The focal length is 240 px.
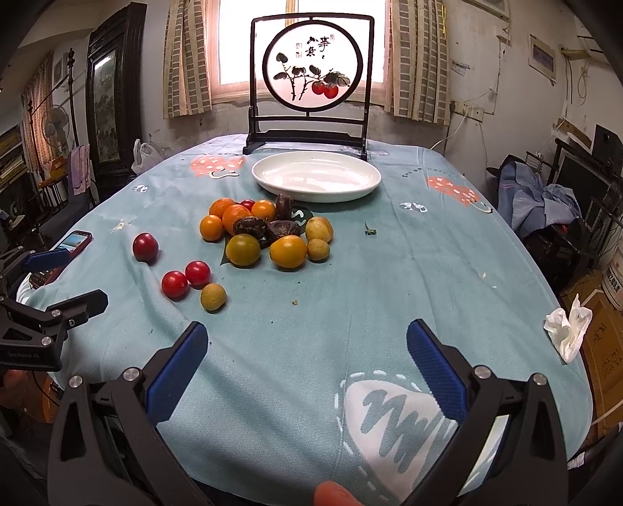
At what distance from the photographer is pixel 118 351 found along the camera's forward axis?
155 mm

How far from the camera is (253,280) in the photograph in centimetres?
25.7

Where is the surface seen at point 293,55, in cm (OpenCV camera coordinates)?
(-4.4, -57.5, 51.3)

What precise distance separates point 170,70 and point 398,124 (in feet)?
4.352

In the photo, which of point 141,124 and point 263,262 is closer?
point 263,262

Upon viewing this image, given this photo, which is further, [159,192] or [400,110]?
[400,110]

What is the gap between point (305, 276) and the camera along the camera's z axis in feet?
0.863

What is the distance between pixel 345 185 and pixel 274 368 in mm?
374

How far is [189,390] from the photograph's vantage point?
0.463 feet

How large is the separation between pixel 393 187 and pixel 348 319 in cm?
33.0

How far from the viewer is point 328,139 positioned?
0.655 metres

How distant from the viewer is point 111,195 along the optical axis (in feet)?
4.488

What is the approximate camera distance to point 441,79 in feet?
2.520

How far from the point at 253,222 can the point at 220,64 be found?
1.502 meters

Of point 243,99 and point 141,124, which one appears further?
point 141,124

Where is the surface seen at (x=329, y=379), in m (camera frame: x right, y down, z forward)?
(0.016, 0.096, 0.166)

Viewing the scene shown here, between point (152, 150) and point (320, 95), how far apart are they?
3.506 feet

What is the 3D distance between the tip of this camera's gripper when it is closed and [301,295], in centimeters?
11.4

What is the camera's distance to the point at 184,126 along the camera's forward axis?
1267 millimetres

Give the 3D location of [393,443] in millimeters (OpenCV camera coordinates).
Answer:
(56, 125, 114)

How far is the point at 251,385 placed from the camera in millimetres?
143

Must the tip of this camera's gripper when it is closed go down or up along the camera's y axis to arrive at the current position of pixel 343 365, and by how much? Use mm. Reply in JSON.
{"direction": "down", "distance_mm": 54}

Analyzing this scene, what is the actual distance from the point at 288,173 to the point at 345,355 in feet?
1.359

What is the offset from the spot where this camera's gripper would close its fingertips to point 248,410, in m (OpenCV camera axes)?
(-0.041, 0.067, 0.001)

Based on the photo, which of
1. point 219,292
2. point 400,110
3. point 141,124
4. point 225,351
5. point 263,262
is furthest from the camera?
point 141,124

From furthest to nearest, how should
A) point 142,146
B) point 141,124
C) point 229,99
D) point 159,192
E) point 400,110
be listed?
1. point 141,124
2. point 229,99
3. point 142,146
4. point 400,110
5. point 159,192

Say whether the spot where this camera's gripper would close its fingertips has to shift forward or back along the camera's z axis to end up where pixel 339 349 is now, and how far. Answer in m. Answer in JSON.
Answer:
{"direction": "forward", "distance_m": 0.062}
